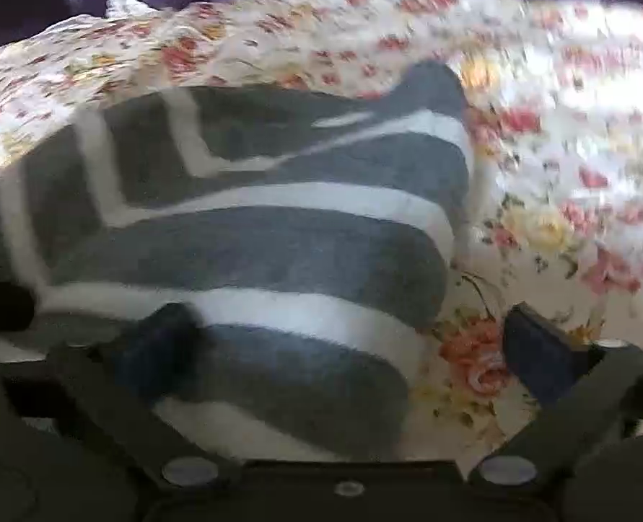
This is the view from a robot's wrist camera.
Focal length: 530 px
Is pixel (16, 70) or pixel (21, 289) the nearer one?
pixel (21, 289)
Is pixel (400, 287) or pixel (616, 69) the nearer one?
pixel (400, 287)
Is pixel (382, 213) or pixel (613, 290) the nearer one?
pixel (382, 213)
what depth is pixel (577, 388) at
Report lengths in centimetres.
approximately 7.5 centimetres
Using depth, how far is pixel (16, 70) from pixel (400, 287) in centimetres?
approximately 48.1 centimetres
